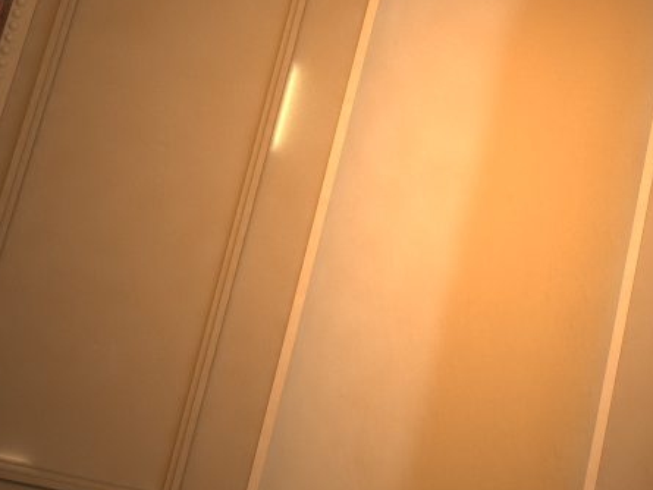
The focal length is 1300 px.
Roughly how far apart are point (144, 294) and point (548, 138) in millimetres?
1415

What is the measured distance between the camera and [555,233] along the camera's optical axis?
418cm

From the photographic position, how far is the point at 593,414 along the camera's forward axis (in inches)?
148

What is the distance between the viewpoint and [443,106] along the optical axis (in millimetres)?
4321

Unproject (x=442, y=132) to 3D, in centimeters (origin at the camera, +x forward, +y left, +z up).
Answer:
(431, -39, 37)

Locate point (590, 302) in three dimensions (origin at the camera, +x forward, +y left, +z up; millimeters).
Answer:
(3983, -817, -181)

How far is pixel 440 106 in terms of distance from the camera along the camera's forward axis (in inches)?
170

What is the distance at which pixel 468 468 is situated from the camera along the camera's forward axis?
13.5 ft

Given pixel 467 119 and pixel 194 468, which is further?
pixel 467 119

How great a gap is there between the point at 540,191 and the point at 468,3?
69 cm

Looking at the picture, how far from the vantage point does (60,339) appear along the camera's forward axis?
384 cm

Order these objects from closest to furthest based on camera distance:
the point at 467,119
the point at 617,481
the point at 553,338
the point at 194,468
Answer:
the point at 617,481 < the point at 194,468 < the point at 553,338 < the point at 467,119

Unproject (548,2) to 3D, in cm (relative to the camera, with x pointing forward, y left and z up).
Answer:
(435, -75, 83)

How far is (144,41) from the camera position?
3995 mm

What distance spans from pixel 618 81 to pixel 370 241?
97 centimetres

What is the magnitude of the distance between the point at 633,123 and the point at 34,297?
188cm

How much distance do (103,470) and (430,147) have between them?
56.9 inches

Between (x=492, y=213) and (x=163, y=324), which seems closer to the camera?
(x=163, y=324)

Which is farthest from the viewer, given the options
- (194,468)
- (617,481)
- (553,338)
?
(553,338)

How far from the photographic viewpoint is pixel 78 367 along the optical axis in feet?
12.6

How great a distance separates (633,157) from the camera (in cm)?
397

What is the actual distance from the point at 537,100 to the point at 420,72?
1.36ft

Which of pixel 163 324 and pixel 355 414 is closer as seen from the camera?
pixel 163 324
